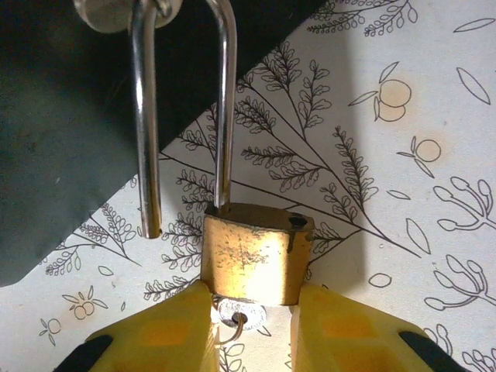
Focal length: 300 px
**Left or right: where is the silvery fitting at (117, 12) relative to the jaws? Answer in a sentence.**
The side of the gripper that the silvery fitting at (117, 12) is on is the left.

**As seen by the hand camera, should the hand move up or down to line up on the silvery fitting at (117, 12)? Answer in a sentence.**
To face the silvery fitting at (117, 12) head-on, the arm should shift in its camera frame up.

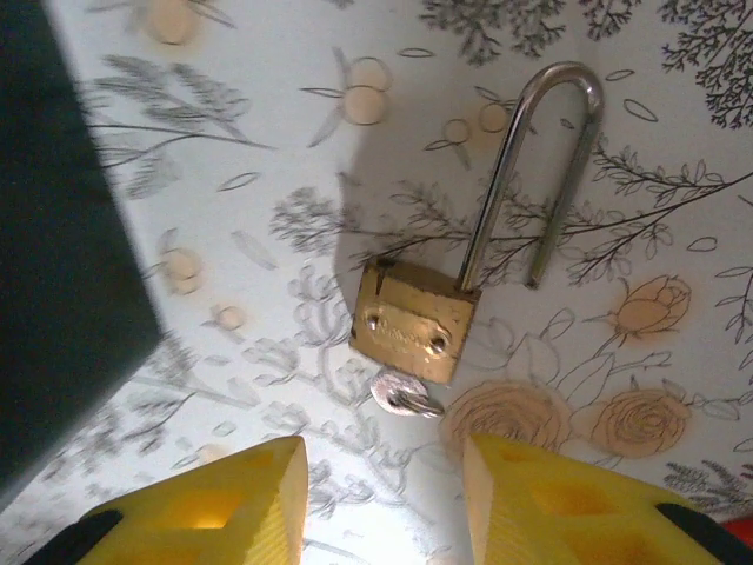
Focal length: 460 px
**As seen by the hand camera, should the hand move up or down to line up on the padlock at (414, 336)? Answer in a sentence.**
To face the padlock at (414, 336) head-on, the arm should shift in its camera frame up.

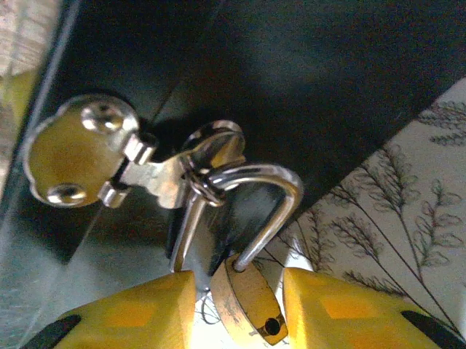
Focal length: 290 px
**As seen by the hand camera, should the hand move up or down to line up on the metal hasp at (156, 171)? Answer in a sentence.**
To face the metal hasp at (156, 171) head-on, the arm should shift in its camera frame up.

